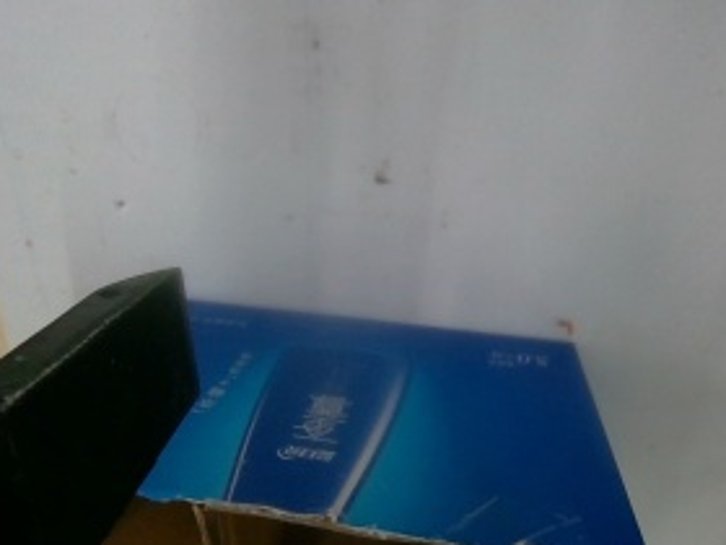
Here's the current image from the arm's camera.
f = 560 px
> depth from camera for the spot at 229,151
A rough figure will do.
32 centimeters.
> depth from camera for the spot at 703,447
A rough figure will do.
33 centimeters.
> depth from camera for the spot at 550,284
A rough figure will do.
31 centimeters.
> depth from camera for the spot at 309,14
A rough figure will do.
29 centimeters.
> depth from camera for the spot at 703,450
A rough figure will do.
33 centimeters.
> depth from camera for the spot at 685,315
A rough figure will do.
30 centimeters.
